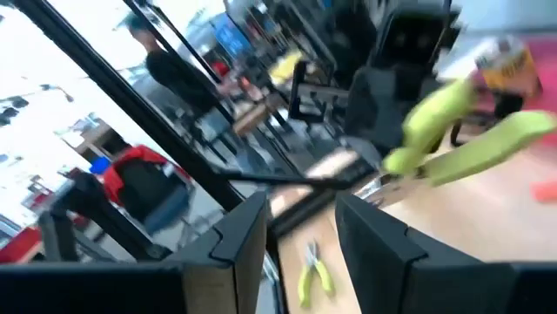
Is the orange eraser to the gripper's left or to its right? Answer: Right.
